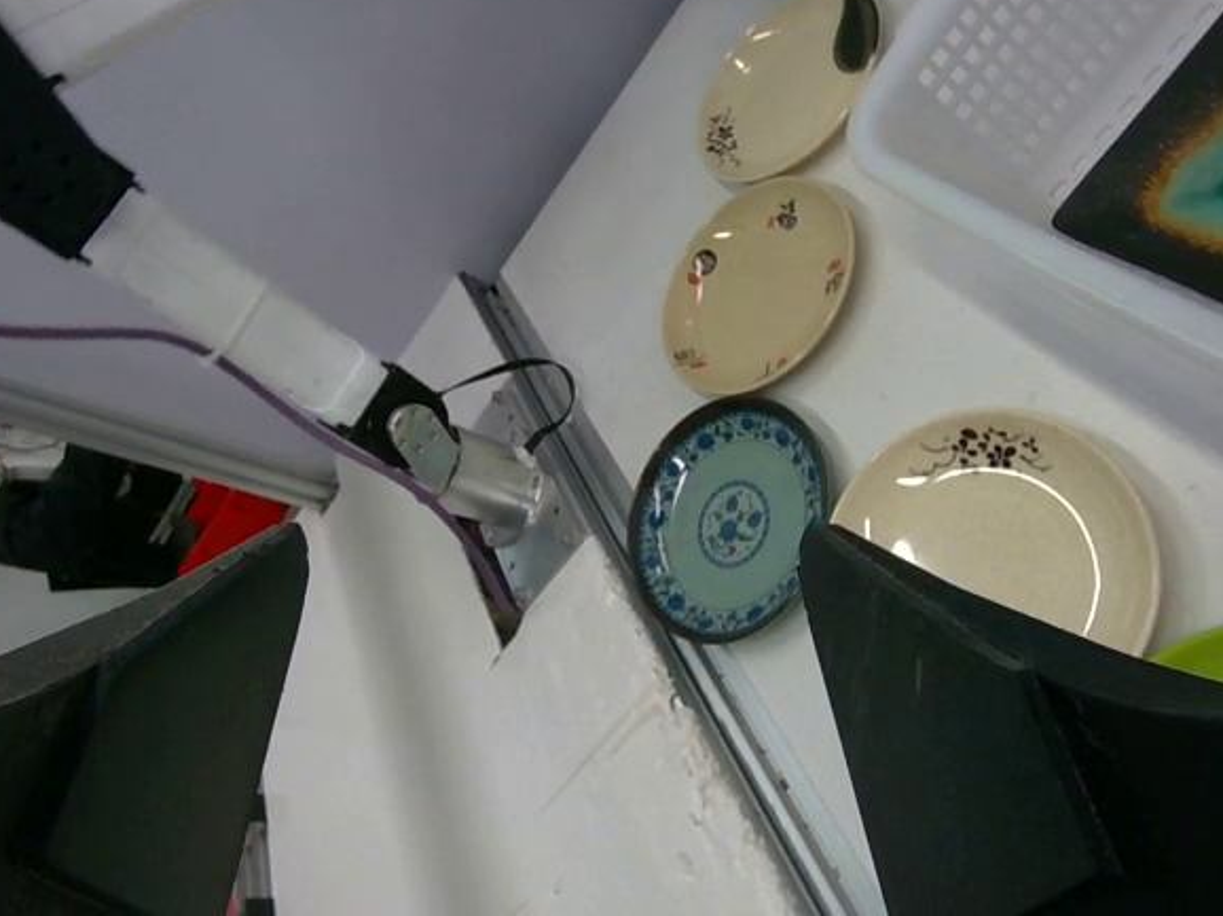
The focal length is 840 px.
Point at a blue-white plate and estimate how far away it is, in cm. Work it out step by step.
Pixel: (731, 491)
Edge pixels: (683, 635), (768, 401)
Span in the image = √((768 - 683)² + (635 - 401)²) = 249 px
True span ≈ 14.8 cm
Depth = focal length · true span / span in the image = 840 · 14.8 / 249 = 49.9 cm
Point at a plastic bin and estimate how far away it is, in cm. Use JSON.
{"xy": [1065, 7], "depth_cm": 38.7}
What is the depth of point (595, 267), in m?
0.699
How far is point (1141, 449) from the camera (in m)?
0.349
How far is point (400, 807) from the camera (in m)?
0.664
